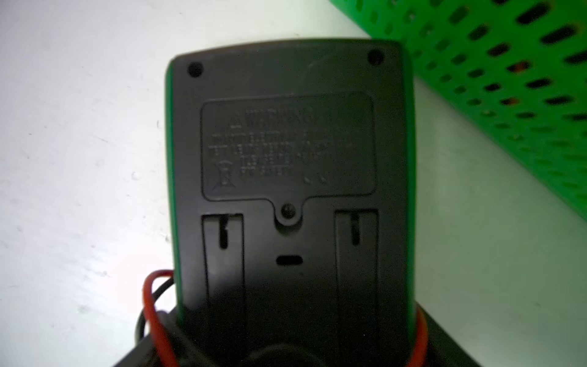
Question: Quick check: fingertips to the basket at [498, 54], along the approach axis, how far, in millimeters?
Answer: I'd say 13 mm.

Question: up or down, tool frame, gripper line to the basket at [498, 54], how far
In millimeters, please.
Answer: Estimate: 92 mm up.

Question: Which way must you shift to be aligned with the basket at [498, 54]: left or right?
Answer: I'm going with right.

